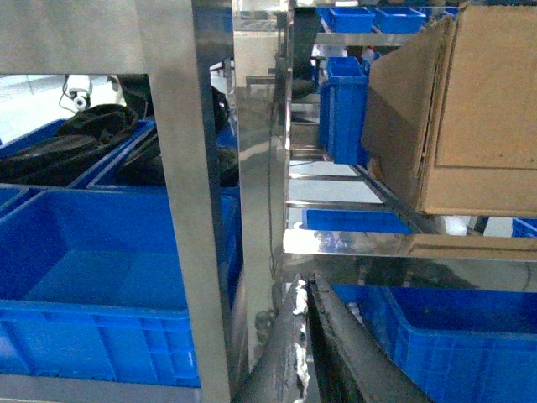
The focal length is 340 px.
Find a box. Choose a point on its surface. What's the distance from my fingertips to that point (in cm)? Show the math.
Where the fingertips would meet: at (305, 286), depth ~ 10.0 cm
Box: at (450, 142), depth ~ 33.4 cm
Ahead = object depth - fingertip depth = 33.4 - 10.0 = 23.4 cm
Right of the fingertips ~ 16.3 cm
Down from the fingertips ~ -8.9 cm
Distance = sqrt(ahead**2 + right**2 + down**2) = sqrt(23.4**2 + 16.3**2 + (-8.9)**2) = 29.9 cm
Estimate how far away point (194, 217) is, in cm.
30.4
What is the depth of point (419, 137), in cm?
36.0
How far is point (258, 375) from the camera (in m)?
0.063
